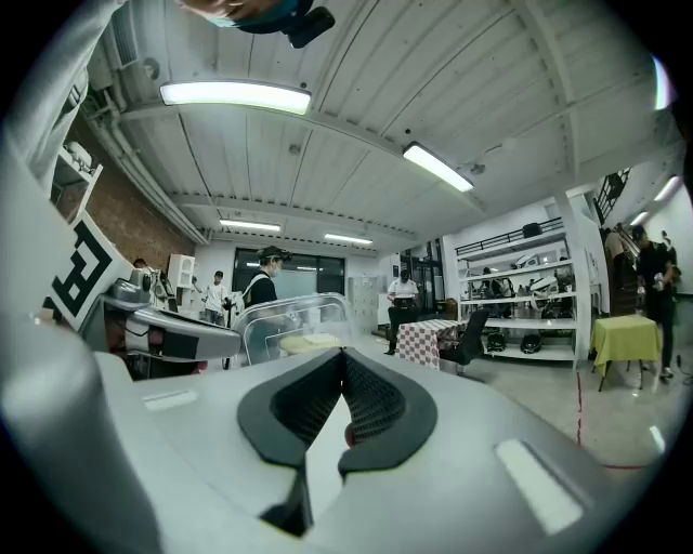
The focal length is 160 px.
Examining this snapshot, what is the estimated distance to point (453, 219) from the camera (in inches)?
137.07

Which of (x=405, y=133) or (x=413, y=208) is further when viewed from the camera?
(x=413, y=208)

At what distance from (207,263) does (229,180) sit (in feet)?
9.720

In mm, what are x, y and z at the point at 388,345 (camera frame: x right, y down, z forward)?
(1048, 1829, 3691)

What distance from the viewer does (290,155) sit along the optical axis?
6.084 ft

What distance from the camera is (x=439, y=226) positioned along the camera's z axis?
388.1cm

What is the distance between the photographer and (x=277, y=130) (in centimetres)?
145.3

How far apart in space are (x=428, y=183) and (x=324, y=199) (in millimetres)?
1863

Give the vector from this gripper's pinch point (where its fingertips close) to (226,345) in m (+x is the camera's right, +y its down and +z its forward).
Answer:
(-0.107, 0.020, 0.023)

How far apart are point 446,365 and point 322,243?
4.592 m

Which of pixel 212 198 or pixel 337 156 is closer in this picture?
pixel 337 156

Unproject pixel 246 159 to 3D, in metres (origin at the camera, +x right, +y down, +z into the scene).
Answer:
(-1.371, -1.545, 1.815)

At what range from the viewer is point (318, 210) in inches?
130.87

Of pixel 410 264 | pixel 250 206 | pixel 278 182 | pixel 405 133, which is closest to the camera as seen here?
pixel 405 133

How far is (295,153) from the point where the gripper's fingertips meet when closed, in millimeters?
2421

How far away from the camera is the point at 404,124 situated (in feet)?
4.600

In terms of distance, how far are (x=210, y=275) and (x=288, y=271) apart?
2316 millimetres

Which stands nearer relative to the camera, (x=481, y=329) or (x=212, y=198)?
(x=481, y=329)

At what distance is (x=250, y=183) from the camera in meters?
2.312

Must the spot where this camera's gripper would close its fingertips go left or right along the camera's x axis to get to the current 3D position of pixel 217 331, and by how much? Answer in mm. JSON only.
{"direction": "left", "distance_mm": 114}

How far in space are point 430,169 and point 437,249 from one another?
6276mm

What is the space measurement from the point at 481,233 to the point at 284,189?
8271 mm

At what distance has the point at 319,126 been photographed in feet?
4.026

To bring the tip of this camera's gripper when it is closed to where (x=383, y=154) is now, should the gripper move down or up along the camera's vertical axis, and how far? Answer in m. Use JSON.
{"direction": "up", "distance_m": 1.367}

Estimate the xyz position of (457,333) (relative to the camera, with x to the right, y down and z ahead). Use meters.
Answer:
(1.524, 0.861, 1.881)

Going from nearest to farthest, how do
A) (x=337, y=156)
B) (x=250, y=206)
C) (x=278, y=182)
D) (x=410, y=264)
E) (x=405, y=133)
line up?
(x=405, y=133) < (x=337, y=156) < (x=278, y=182) < (x=250, y=206) < (x=410, y=264)

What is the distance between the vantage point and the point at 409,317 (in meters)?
2.573
